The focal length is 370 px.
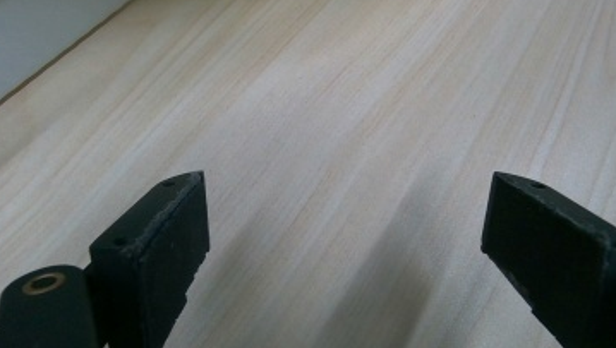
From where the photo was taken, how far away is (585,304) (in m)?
0.066

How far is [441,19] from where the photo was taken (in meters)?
0.161

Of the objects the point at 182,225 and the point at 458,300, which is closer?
the point at 182,225

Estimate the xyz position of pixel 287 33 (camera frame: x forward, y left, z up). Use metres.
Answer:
(0.153, 0.008, 0.058)

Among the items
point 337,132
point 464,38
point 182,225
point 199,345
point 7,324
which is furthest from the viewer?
point 464,38

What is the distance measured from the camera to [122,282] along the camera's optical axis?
63 millimetres

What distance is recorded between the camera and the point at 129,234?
0.217 feet

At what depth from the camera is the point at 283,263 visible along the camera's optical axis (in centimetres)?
11.9

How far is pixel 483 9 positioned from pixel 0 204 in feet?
0.662

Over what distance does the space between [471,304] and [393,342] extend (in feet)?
0.091

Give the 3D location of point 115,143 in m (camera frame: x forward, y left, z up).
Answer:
(0.131, 0.067, 0.011)

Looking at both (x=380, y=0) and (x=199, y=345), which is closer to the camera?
(x=199, y=345)

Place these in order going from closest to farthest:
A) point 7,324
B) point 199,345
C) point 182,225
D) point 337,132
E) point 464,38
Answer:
point 7,324 < point 182,225 < point 199,345 < point 337,132 < point 464,38

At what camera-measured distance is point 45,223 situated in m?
0.120

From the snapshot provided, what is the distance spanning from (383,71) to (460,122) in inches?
1.43

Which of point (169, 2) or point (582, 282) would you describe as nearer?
point (582, 282)

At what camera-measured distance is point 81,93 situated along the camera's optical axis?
137 millimetres

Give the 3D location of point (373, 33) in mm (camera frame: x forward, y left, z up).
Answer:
(156, -27, 59)

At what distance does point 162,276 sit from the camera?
7.0 centimetres

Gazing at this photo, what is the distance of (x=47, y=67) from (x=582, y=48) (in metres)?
0.219

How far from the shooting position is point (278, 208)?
0.125 meters

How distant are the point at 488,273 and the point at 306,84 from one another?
93 mm

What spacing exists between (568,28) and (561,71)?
1.02 inches
